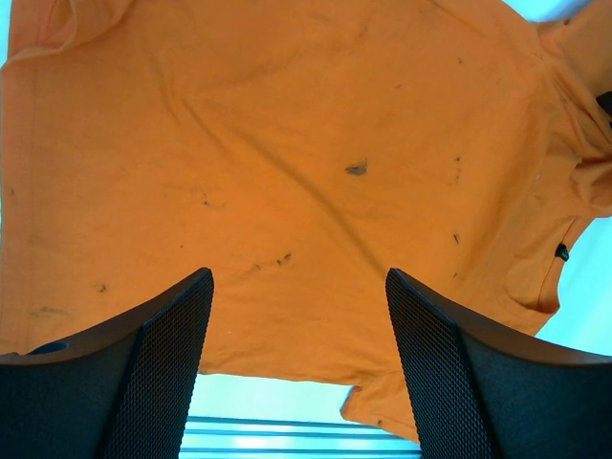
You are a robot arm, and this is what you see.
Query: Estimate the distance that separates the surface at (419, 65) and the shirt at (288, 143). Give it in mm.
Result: 133
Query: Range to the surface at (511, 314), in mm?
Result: 477
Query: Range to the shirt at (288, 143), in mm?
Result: 324
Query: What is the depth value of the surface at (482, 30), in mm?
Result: 325
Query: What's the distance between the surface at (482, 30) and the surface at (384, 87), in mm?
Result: 100
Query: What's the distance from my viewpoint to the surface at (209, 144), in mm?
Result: 308
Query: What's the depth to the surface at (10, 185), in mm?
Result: 284
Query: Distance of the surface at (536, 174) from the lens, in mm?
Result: 398
